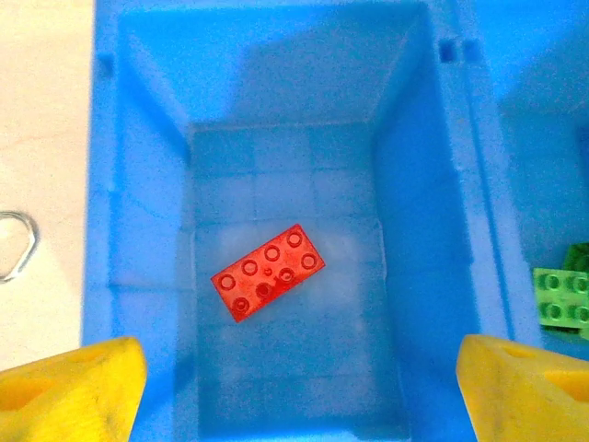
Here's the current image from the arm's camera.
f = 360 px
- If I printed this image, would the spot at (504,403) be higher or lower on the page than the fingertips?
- Lower.
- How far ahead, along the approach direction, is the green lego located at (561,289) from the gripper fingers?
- 9.6 cm.
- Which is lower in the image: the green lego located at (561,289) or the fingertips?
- The fingertips.
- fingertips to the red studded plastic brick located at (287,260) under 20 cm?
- Yes.
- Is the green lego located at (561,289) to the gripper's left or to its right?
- Right.
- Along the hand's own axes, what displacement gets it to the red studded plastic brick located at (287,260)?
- Left: 0.7 cm; down: 4.4 cm; forward: 11.7 cm.
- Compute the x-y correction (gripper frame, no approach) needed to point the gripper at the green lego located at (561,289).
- Right: 14.8 cm; down: 5.0 cm.
